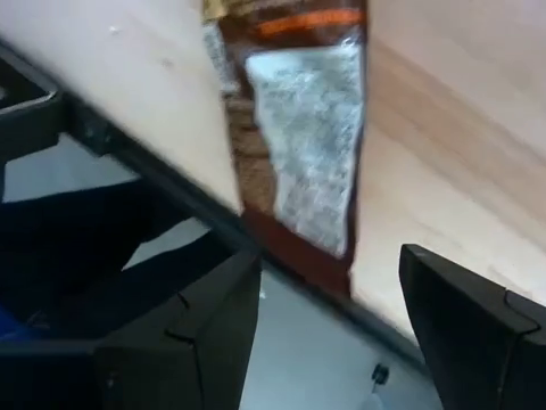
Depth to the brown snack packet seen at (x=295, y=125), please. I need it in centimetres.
~11.5 centimetres
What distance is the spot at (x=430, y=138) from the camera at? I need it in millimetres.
~127 millimetres
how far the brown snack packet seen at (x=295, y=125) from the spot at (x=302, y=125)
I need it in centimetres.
~0.3 centimetres
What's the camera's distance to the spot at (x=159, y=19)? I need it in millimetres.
~151 millimetres
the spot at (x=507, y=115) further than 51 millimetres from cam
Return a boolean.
true
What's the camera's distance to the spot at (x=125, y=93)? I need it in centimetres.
~17.4 centimetres
